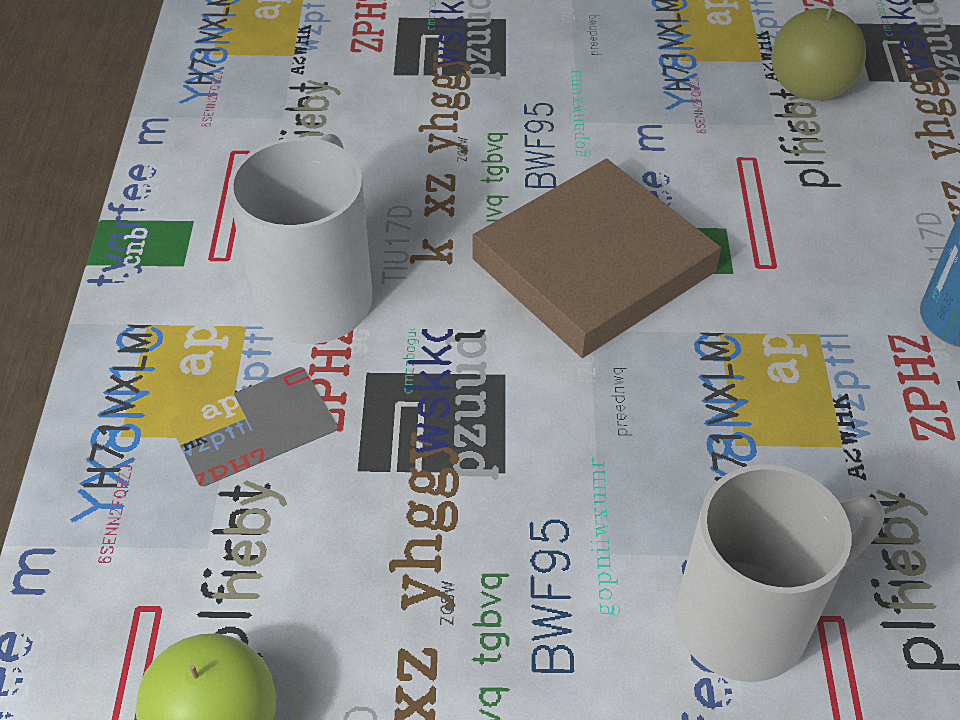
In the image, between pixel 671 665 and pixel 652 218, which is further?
pixel 652 218

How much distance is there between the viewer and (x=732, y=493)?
606mm

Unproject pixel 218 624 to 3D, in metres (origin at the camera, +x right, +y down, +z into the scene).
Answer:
(-0.136, 0.138, 0.644)

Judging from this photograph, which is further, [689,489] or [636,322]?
[636,322]

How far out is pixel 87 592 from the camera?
65.5cm

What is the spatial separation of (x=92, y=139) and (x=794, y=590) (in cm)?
189.1

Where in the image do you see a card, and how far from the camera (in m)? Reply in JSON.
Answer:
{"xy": [252, 426], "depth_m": 0.723}

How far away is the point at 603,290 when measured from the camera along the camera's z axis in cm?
76.1

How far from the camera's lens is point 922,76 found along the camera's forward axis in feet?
3.06

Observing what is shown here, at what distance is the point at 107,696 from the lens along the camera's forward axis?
0.62m

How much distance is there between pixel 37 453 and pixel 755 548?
0.41m

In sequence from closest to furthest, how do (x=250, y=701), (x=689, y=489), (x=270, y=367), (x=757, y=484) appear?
(x=250, y=701) → (x=757, y=484) → (x=689, y=489) → (x=270, y=367)

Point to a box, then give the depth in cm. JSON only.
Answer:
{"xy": [595, 256], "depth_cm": 77.9}

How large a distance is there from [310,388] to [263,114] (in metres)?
0.26

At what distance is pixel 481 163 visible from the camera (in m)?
0.87

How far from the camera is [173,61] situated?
0.94 m

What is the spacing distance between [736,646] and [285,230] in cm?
32.6

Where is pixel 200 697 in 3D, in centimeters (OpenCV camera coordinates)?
(-12.6, 15.2, 55.7)

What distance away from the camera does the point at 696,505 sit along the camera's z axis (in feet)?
2.27
